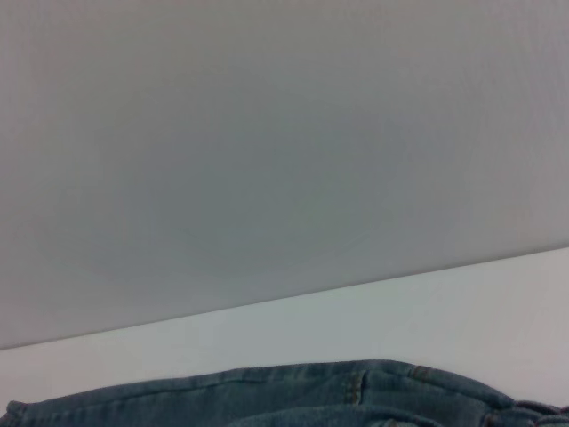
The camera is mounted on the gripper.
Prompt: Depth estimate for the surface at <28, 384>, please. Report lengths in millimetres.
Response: 560 millimetres or so.

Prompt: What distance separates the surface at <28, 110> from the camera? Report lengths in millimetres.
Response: Approximately 376 millimetres.

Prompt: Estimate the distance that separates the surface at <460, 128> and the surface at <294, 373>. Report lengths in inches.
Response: Estimated: 7.7 inches.

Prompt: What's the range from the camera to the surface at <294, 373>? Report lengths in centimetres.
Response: About 37.3 centimetres from the camera.

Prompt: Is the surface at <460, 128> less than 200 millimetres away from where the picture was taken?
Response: no

